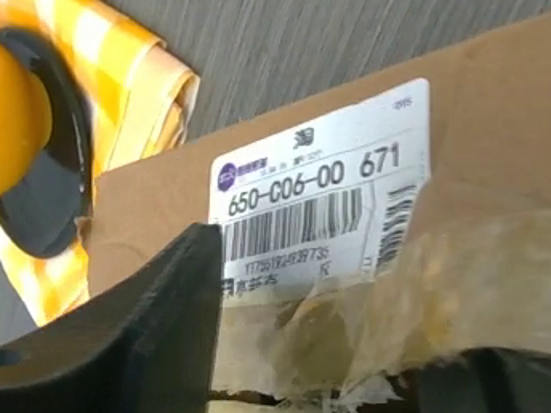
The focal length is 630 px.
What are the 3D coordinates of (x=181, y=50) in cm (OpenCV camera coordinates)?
(-4.8, -8.1, 32.6)

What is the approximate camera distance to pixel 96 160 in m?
0.368

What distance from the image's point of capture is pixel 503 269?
3.55 inches

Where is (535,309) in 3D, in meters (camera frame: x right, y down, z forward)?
(0.035, 0.014, 0.084)

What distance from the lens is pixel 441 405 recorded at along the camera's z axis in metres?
0.103

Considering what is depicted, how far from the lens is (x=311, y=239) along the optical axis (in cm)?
13.0

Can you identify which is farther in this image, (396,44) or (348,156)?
(396,44)

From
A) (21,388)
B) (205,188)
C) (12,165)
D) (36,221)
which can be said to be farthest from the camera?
(36,221)

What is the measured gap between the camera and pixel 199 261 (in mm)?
122

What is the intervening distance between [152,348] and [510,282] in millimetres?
51

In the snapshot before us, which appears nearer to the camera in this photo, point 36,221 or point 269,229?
point 269,229

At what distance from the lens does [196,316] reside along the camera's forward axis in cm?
11.7

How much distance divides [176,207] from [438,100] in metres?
0.086

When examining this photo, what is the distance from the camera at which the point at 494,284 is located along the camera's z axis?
0.293ft

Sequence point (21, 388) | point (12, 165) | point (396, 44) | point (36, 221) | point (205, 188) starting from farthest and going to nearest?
point (36, 221)
point (12, 165)
point (396, 44)
point (205, 188)
point (21, 388)

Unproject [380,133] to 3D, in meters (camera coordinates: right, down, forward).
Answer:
(0.021, -0.015, 0.124)

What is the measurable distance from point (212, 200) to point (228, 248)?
17 mm

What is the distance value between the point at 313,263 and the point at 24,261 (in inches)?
15.89

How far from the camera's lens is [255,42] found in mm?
288

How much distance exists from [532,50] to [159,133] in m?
0.246

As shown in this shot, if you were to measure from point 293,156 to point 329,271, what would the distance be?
0.101 feet

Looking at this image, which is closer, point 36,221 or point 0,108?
point 0,108

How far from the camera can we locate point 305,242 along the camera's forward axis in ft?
0.429
